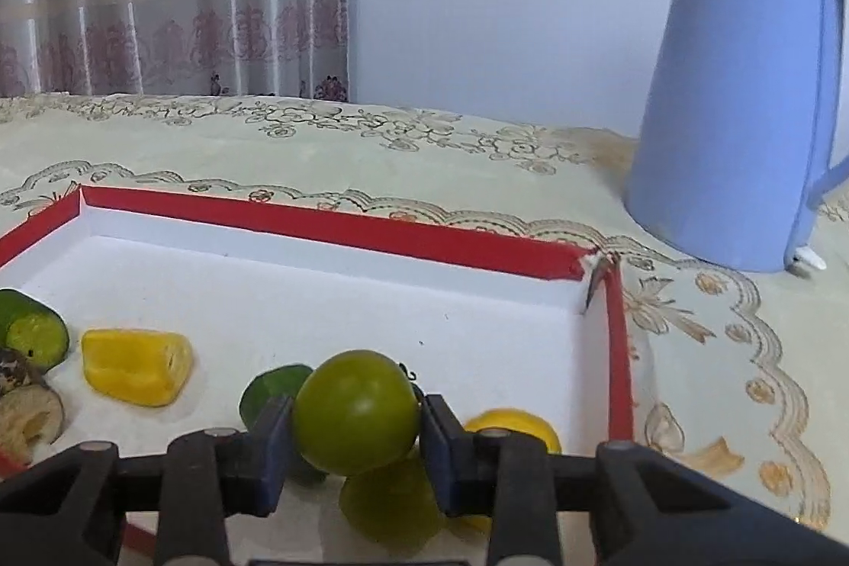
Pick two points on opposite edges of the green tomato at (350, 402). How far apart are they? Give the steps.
Physical size ~ 2.9 cm
Edges: (335, 355), (373, 469)
Size in the image = sqrt((373 - 335)**2 + (469 - 355)**2) = 120 px
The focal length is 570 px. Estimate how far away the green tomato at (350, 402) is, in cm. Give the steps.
Distance from the camera = focal length * physical size / size in the image = 570 * 2.9 / 120 = 13.8 cm
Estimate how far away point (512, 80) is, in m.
1.11
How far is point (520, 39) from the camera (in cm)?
106.3
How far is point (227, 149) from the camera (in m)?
0.49
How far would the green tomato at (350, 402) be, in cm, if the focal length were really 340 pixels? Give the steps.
Distance from the camera = focal length * physical size / size in the image = 340 * 2.9 / 120 = 8.2 cm
